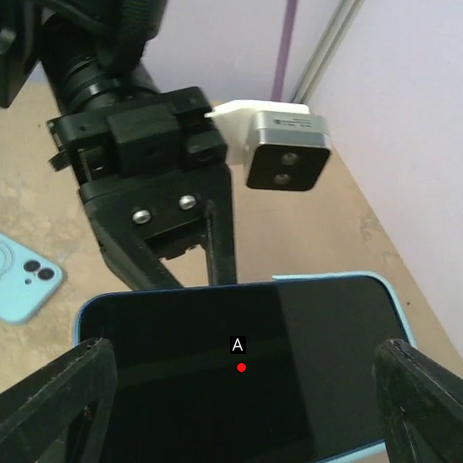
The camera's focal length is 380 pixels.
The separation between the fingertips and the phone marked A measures 48 mm.
